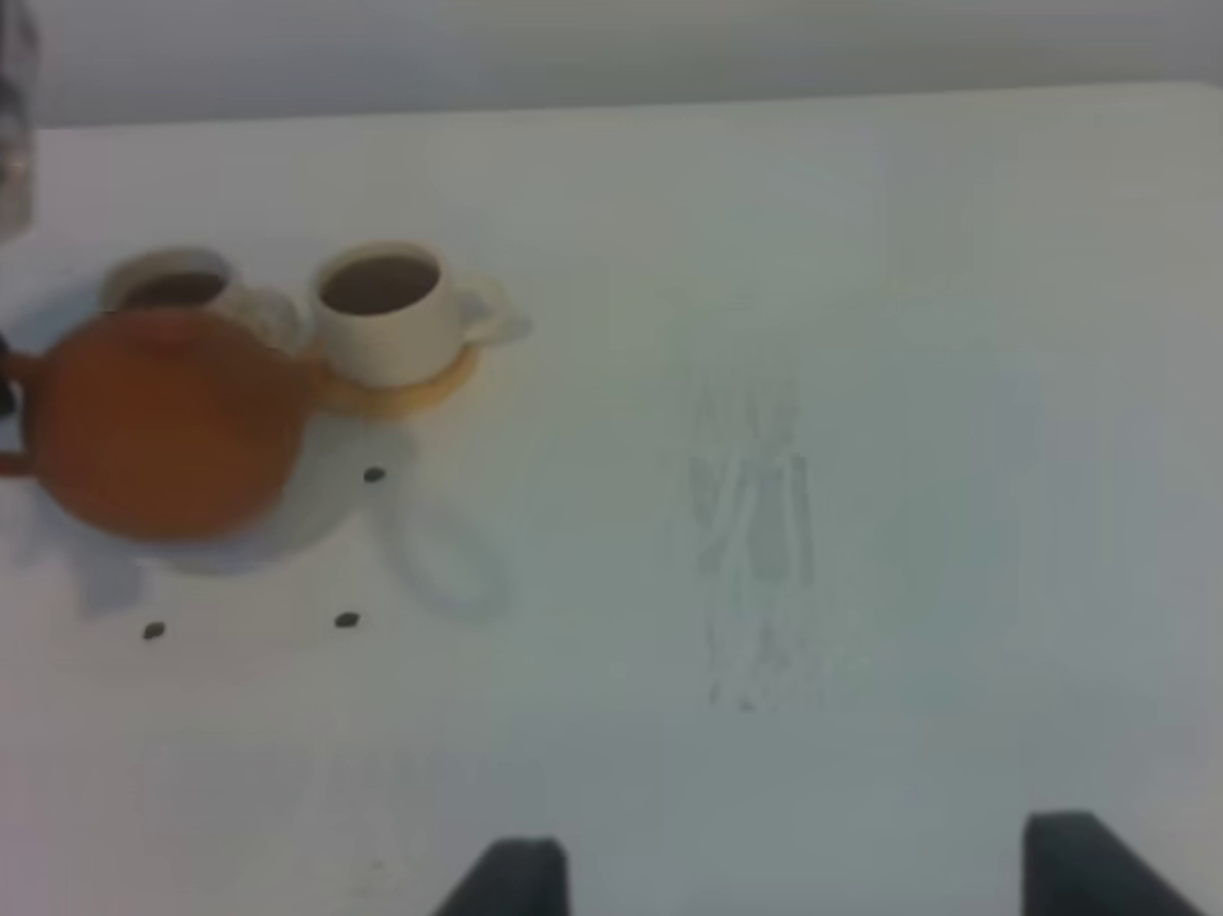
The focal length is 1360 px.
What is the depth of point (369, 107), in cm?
66.6
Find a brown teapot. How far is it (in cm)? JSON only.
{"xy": [164, 417], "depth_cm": 37.9}
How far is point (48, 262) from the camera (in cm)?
54.1
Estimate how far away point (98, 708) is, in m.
0.38
